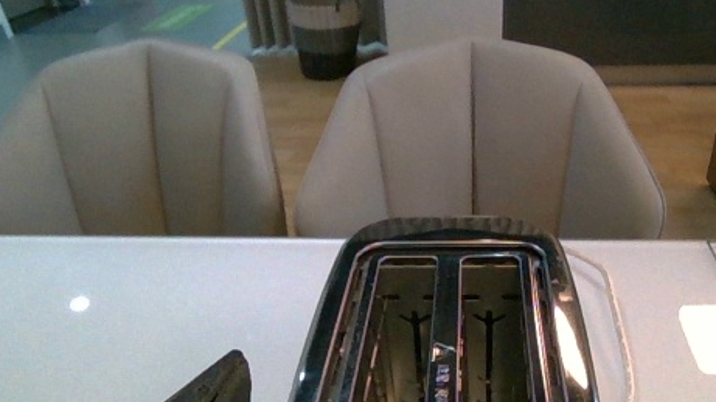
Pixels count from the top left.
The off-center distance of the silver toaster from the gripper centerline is 12 mm left.
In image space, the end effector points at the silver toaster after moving down.
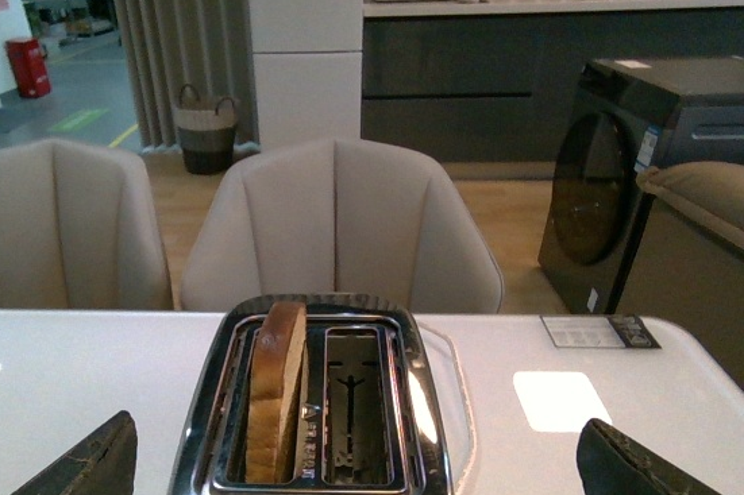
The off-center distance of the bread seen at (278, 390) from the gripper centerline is 27 mm left.
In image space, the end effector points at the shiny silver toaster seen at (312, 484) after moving down.
